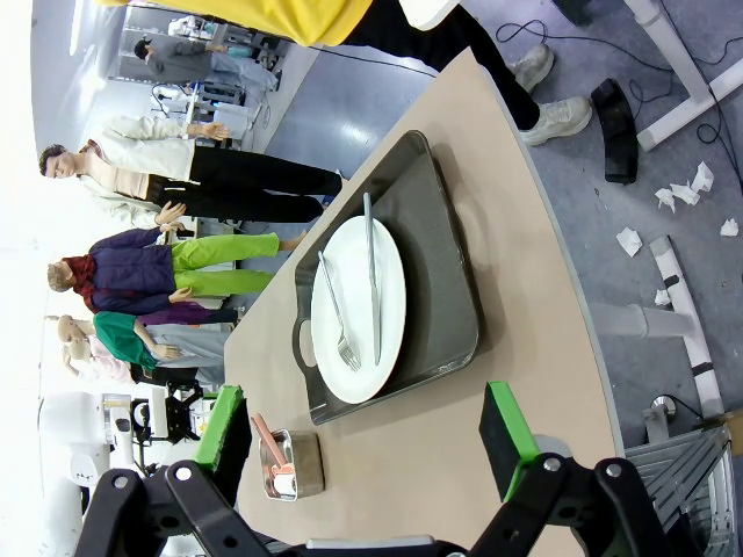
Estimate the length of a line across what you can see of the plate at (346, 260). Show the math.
Real span ≈ 25.8 cm
Opposite edges: (358, 217), (358, 403)
Span in the image = 403 − 217 = 186 px
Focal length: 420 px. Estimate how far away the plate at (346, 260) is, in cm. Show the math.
Depth = focal length × real span / span in the image = 420 × 25.8 / 186 = 58.3 cm
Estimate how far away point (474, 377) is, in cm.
41.0
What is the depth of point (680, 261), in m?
0.96
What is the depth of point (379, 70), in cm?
231.6
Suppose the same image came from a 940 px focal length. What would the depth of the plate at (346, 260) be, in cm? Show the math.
Depth = focal length × real span / span in the image = 940 × 25.8 / 186 = 130.4 cm
